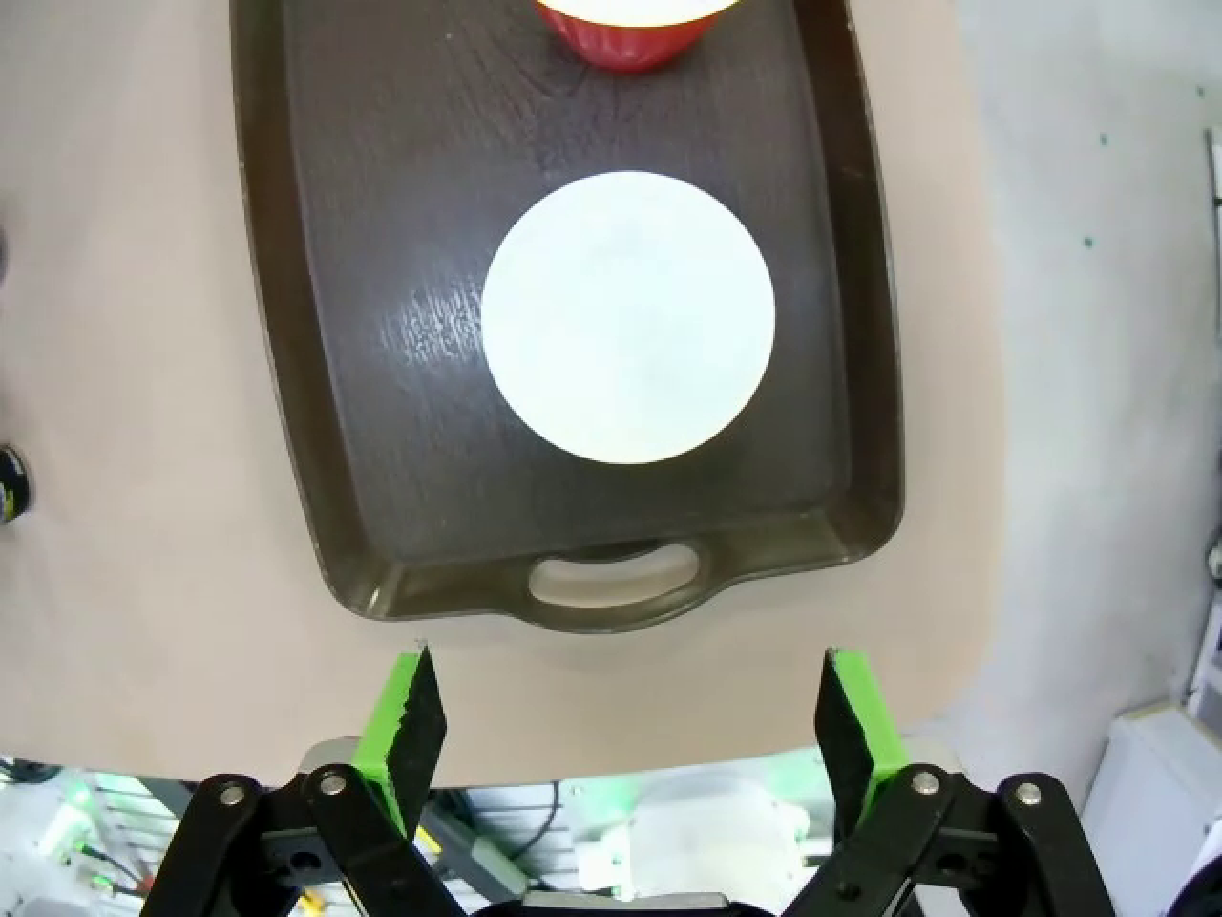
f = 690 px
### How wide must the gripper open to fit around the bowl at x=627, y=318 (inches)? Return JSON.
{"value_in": 4.4}

